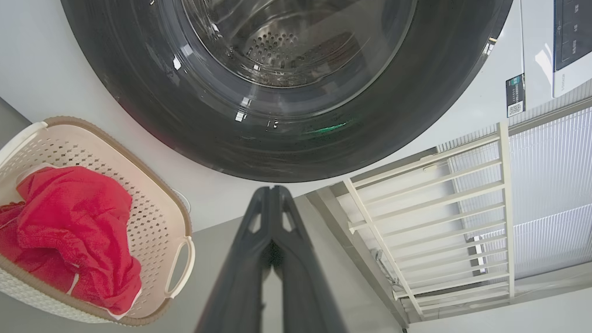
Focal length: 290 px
Q: Say whether point [491, 165] sits closer to the lens than the white railing at [435, 208] does. True or false?
A: true
Q: So is point [193, 298] further from the camera than 3ft, would you say? True or false?
A: false
Q: How far from the camera would you say point [95, 58] is? Roughly is fine.
A: Roughly 1ft from the viewpoint.
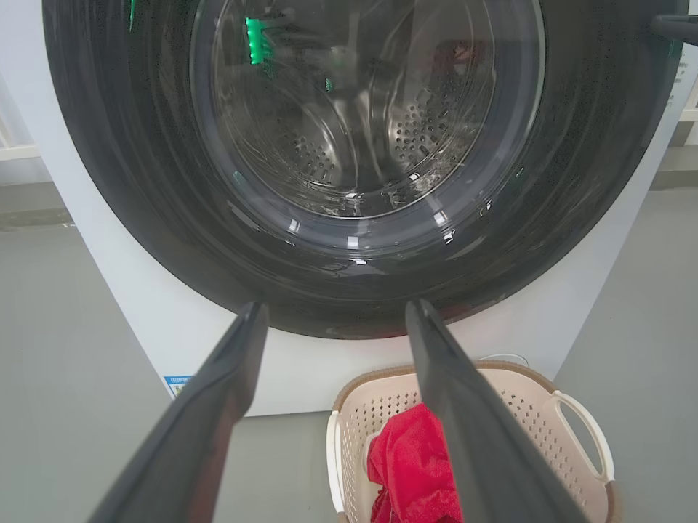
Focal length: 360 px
Q: Say whether point [298, 198] sits closer to the lens than the washing machine door at [112, 182] does. True or false?
A: false
Q: So is point [380, 129] further from the camera than 0.69ft, would you say? True or false?
A: true
Q: How far from the camera would you say point [633, 86] is? Roughly is fine.
A: Roughly 1ft from the viewpoint.
